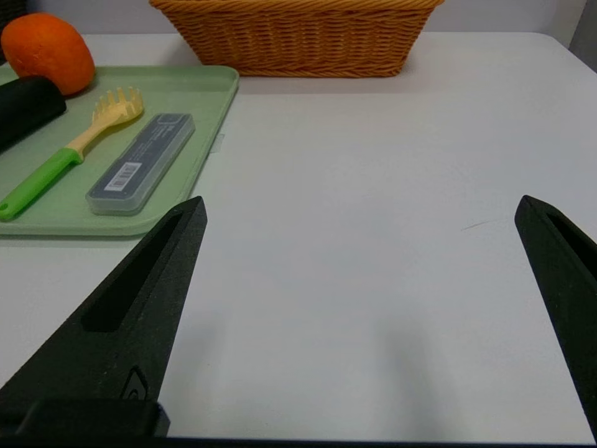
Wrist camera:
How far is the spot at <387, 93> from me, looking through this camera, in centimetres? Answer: ~40.8 centimetres
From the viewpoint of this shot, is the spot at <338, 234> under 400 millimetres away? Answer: yep
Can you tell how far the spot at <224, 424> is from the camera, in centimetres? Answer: ~17.8 centimetres
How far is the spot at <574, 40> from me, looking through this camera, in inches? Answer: ~24.4 inches
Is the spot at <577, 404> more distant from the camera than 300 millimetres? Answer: nope
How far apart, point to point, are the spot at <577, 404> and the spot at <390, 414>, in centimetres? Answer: ~8.4 centimetres
